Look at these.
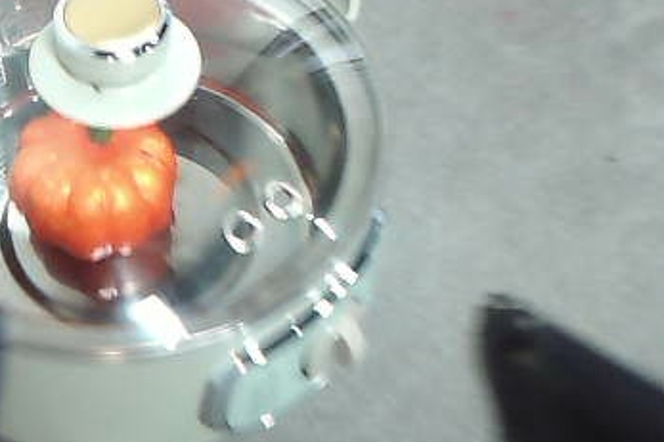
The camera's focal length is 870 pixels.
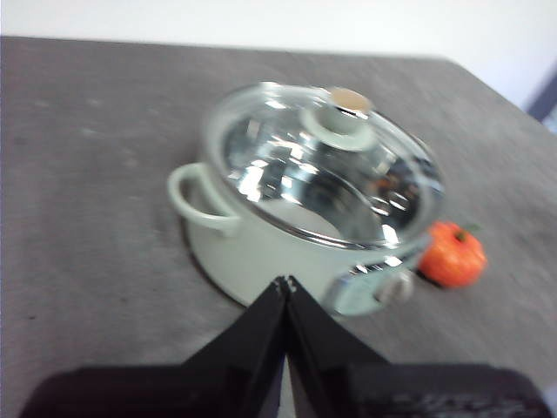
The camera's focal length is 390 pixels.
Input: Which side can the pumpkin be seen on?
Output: Right.
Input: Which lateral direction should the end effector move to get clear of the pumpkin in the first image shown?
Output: Right.
